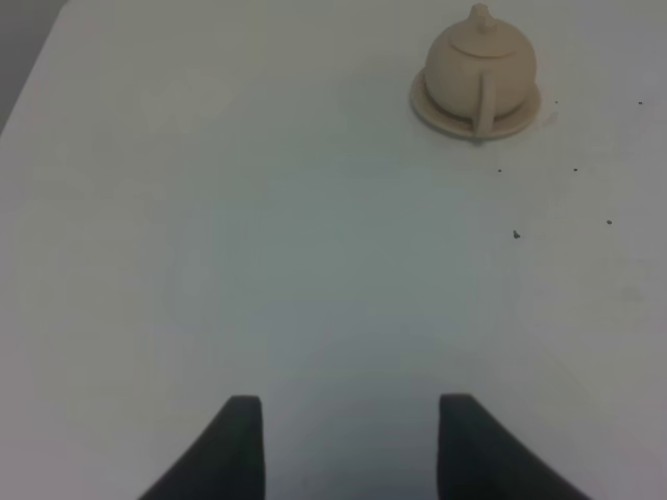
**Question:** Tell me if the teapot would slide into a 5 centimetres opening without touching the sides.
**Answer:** no

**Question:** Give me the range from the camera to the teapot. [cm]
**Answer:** 47.7 centimetres

